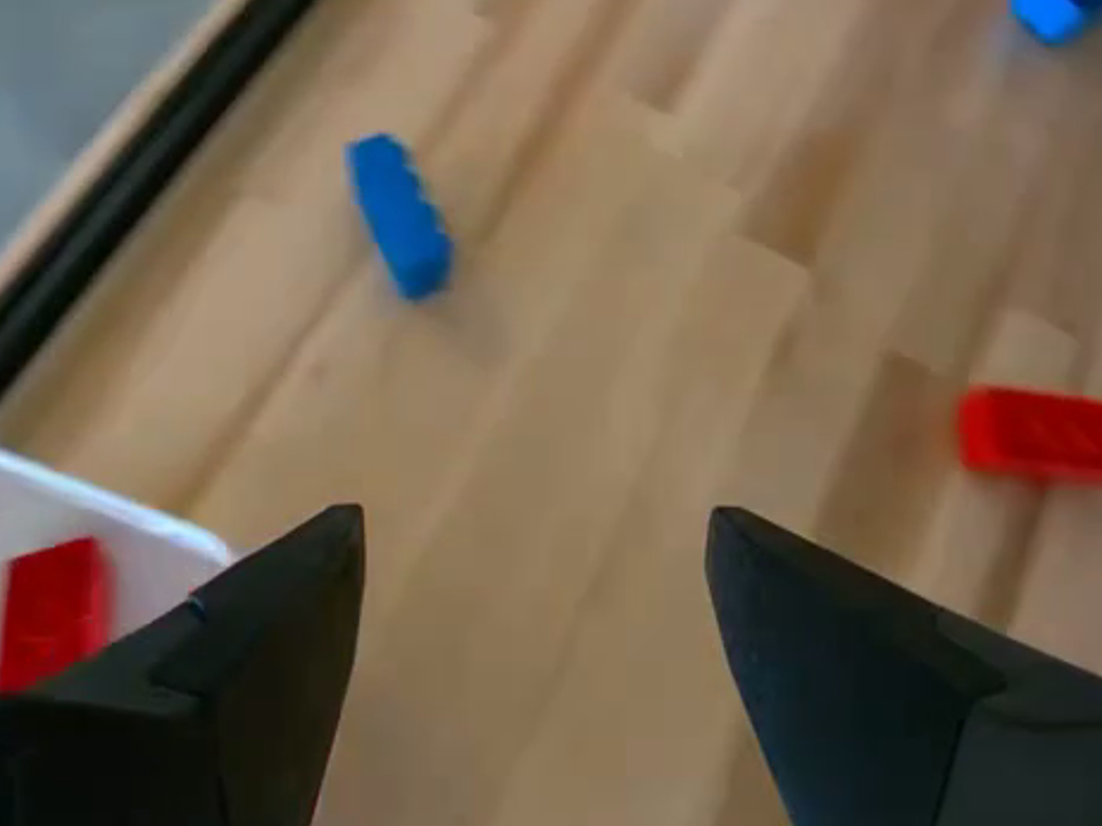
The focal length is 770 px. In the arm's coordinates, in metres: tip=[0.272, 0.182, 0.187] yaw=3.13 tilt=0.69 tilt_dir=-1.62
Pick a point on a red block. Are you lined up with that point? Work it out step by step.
Red block: at (1062, 439)
Going straight down, the gripper lands at: (493, 634)
Gap right in the picture ≈ 0.233 m
Gap up in the picture ≈ 0.075 m
Picture right, in the arm's axes = (cos(yaw), sin(yaw)) = (cos(3.13), sin(3.13)) = (-1.000, 0.012)
Picture up, in the arm's axes = (-sin(yaw), cos(yaw)) = (-0.012, -1.000)
Move = gap right × picture right + gap up × picture up = 0.233 × (-1.000, 0.012) + 0.075 × (-0.012, -1.000) = (-0.234, -0.072) m
New position = tip + move = (0.272, 0.182) + (-0.234, -0.072) = (0.038, 0.110) m
Length of the move = √((-0.234)² + (-0.072)²) = 0.245 m
Lined up (within 0.02 m)? 0.245 ≥ 0.02, so no
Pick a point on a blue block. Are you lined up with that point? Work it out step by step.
Blue block: at (403, 217)
Going straight down, the gripper lands at: (493, 634)
Gap right in the picture ≈ -0.037 m
Gap up in the picture ≈ 0.163 m
Picture right, in the arm's axes = (cos(yaw), sin(yaw)) = (cos(3.13), sin(3.13)) = (-1.000, 0.012)
Picture up, in the arm's axes = (-sin(yaw), cos(yaw)) = (-0.012, -1.000)
Move = gap right × picture right + gap up × picture up = -0.037 × (-1.000, 0.012) + 0.163 × (-0.012, -1.000) = (0.035, -0.163) m
New position = tip + move = (0.272, 0.182) + (0.035, -0.163) = (0.307, 0.019) m
Length of the move = √(0.035² + (-0.163)²) = 0.167 m
Lined up (within 0.02 m)? 0.167 ≥ 0.02, so no
